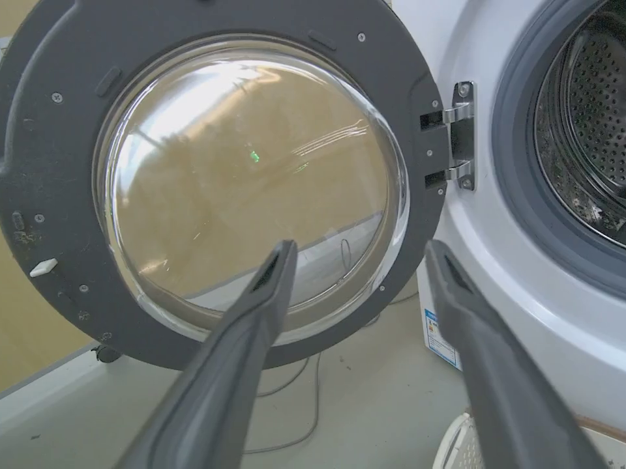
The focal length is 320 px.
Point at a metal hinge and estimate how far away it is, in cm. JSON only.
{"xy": [459, 116], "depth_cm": 38.7}
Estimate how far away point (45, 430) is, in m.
0.664
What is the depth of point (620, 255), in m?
0.353
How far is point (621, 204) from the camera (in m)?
0.616
